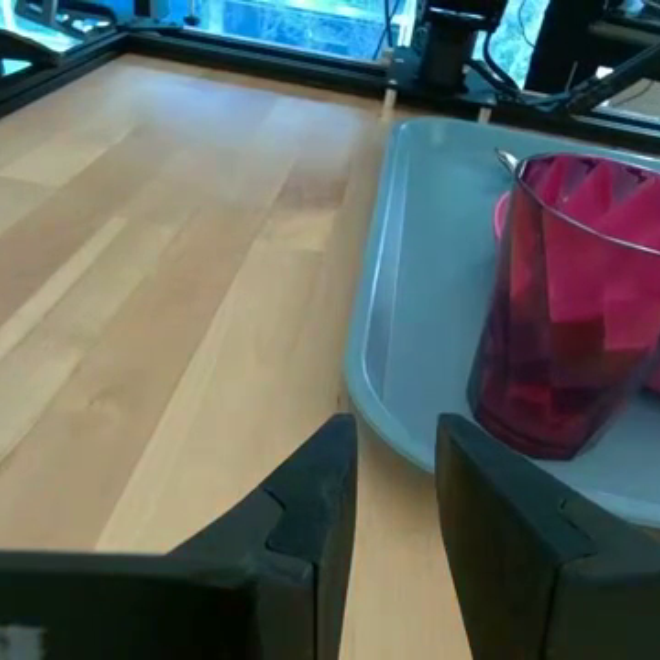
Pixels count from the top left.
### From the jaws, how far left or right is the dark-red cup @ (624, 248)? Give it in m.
right by 0.087

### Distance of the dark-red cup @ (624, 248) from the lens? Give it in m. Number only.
0.202

